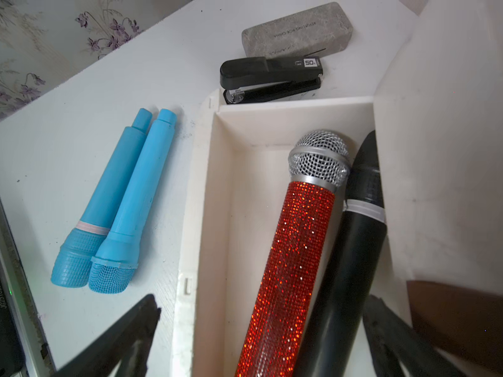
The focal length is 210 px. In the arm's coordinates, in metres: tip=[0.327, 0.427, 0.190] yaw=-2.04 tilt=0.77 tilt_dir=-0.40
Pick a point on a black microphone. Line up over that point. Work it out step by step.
Black microphone: at (331, 329)
Spot straight below the gripper: (263, 290)
Error right in the picture: about 0.047 m
Error up in the picture: about -0.021 m
Picture right, in the arm's axes = (cos(yaw), sin(yaw)) = (cos(-2.04), sin(-2.04)) = (-0.452, -0.892)
Picture up, in the arm's axes = (-sin(yaw), cos(yaw)) = (0.892, -0.452)
Move = error right * picture right + error up * picture up = 0.047 * (-0.452, -0.892) + (-0.021) * (0.892, -0.452) = (-0.040, -0.032) m
Goal = tip + move = (0.327, 0.427) + (-0.040, -0.032) = (0.287, 0.395) m
Distance to move = sqrt((-0.040)^2 + (-0.032)^2) = 0.051 m
Lined up before moving (within 0.02 m)? 0.051 >= 0.02, so no
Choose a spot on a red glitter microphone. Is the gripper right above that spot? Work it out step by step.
Red glitter microphone: at (319, 164)
Spot straight below the gripper: (263, 290)
Error right in the picture: about 0.044 m
Error up in the picture: about 0.086 m
Picture right, in the arm's axes = (cos(yaw), sin(yaw)) = (cos(-2.04), sin(-2.04)) = (-0.452, -0.892)
Picture up, in the arm's axes = (-sin(yaw), cos(yaw)) = (0.892, -0.452)
Move = error right * picture right + error up * picture up = 0.044 * (-0.452, -0.892) + 0.086 * (0.892, -0.452) = (0.057, -0.078) m
Goal = tip + move = (0.327, 0.427) + (0.057, -0.078) = (0.384, 0.349) m
Distance to move = sqrt(0.057^2 + (-0.078)^2) = 0.097 m
Lined up (within 0.02 m)? 0.097 >= 0.02, so no
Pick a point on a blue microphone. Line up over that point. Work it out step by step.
Blue microphone: at (115, 258)
Spot straight below the gripper: (263, 290)
Error right in the picture: about -0.171 m
Error up in the picture: about 0.019 m
Picture right, in the arm's axes = (cos(yaw), sin(yaw)) = (cos(-2.04), sin(-2.04)) = (-0.452, -0.892)
Picture up, in the arm's axes = (-sin(yaw), cos(yaw)) = (0.892, -0.452)
Move = error right * picture right + error up * picture up = -0.171 * (-0.452, -0.892) + 0.019 * (0.892, -0.452) = (0.094, 0.144) m
Goal = tip + move = (0.327, 0.427) + (0.094, 0.144) = (0.421, 0.571) m
Distance to move = sqrt(0.094^2 + 0.144^2) = 0.172 m
Lined up before moving (within 0.02 m)? 0.172 >= 0.02, so no
